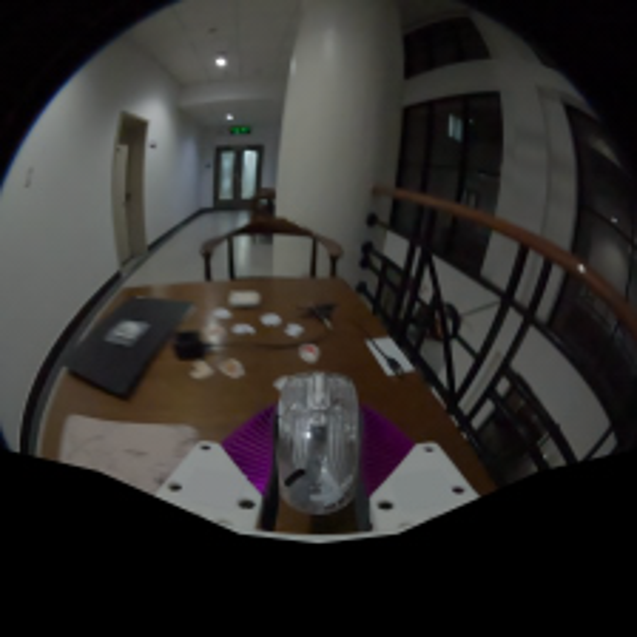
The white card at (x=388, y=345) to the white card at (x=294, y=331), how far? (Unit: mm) That's roughly 193mm.
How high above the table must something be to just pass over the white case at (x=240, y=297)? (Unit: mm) It reaches 17mm.
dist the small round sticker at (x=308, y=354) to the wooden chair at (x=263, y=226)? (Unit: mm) It comes to 1058mm.
